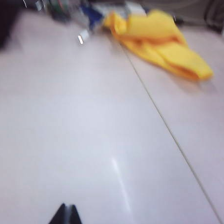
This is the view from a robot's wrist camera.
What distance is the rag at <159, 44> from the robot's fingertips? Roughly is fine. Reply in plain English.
Around 43 cm, I'd say.
